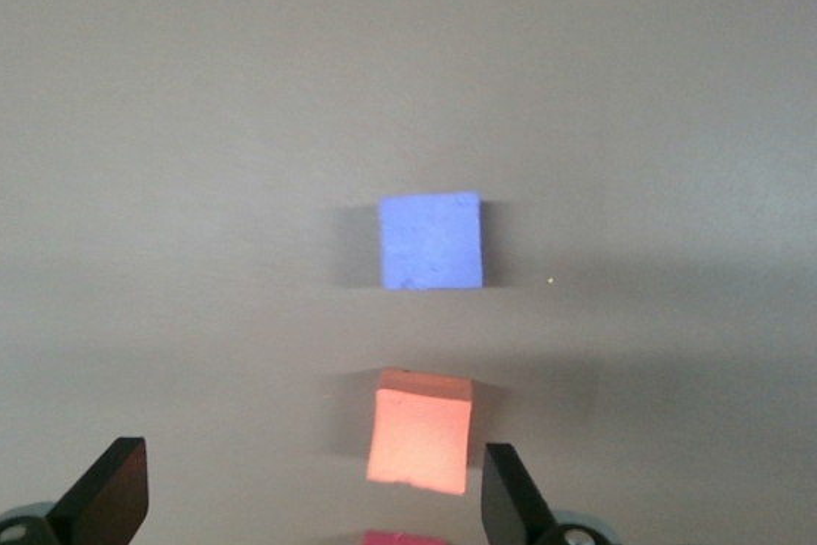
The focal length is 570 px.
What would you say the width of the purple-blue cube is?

6.0 centimetres

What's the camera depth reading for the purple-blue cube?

Looks like 35.5 centimetres.

